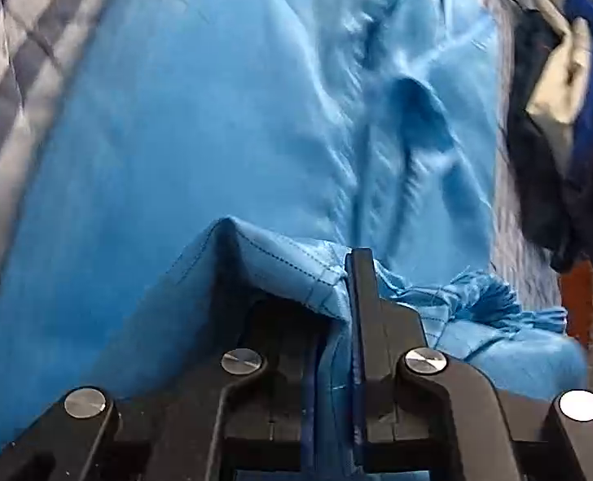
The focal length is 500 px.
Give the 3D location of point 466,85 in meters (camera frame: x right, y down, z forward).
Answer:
(0.122, -0.108, 0.334)

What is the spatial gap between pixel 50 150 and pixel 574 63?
50.6 centimetres

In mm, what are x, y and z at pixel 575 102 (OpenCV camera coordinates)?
(278, -127, 432)

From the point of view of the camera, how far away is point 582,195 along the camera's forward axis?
1.397 ft

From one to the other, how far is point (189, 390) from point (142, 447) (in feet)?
0.041

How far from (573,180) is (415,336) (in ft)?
1.408

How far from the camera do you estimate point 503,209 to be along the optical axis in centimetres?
45.6

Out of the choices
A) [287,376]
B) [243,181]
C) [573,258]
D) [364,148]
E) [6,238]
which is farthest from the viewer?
[573,258]

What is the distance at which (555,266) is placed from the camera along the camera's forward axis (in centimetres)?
58.4

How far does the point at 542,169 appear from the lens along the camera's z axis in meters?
0.472

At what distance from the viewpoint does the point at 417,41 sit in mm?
283

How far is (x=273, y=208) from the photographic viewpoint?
189mm

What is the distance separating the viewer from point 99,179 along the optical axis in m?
0.133

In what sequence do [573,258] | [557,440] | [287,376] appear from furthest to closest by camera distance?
[573,258]
[287,376]
[557,440]

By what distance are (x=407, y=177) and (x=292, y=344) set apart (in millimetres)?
187

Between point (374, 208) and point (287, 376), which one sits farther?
point (374, 208)

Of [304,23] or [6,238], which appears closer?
[6,238]

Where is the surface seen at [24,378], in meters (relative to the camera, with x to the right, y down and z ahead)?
(-0.070, 0.039, 0.115)

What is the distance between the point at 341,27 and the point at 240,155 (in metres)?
0.096

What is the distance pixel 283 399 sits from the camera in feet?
0.270

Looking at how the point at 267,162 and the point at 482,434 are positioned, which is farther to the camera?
the point at 267,162

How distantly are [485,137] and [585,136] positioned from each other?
16.1 centimetres

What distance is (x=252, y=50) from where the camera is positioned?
0.178 m
